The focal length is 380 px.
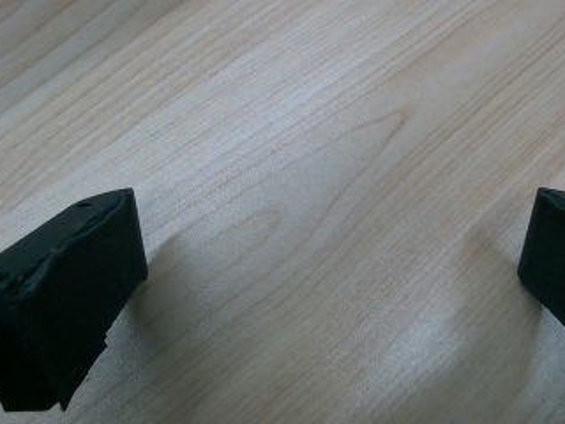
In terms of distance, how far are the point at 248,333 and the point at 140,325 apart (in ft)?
0.084

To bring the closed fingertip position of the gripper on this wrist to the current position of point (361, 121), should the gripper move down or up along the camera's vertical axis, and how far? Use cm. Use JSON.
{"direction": "up", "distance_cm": 2.2}

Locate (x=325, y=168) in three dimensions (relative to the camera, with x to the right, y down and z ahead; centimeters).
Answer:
(1.2, -1.2, 10.6)

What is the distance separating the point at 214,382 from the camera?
0.087 metres

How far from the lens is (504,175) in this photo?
0.103 meters

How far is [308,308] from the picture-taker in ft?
0.303

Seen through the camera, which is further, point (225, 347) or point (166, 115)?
point (166, 115)

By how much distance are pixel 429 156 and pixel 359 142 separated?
0.020m

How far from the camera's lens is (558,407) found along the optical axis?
0.081 m

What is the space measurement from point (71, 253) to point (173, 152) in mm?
52

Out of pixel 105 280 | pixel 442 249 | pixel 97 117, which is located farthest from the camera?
pixel 97 117

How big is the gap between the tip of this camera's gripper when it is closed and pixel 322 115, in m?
0.025

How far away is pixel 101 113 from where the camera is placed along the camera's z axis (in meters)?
0.117

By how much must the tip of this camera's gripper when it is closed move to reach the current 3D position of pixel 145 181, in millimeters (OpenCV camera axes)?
(-49, -4, 0)

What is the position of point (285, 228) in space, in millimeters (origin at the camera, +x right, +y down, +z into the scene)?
(1, 4, 100)

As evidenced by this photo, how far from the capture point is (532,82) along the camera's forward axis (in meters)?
0.115

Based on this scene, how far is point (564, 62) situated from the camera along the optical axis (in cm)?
11.7

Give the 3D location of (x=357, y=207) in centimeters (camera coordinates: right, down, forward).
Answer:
(2.0, -0.1, 10.2)

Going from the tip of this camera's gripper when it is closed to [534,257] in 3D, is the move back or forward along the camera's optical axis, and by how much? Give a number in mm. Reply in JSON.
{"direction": "back", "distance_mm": 29}

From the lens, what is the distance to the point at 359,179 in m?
0.105

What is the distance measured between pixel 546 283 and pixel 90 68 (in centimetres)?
13.8

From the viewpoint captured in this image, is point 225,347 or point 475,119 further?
point 475,119

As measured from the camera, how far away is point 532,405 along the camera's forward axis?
81 millimetres

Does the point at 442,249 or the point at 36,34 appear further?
the point at 36,34

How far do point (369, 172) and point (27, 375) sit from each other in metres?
0.085

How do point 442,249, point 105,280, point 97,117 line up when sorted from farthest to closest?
point 97,117 → point 442,249 → point 105,280
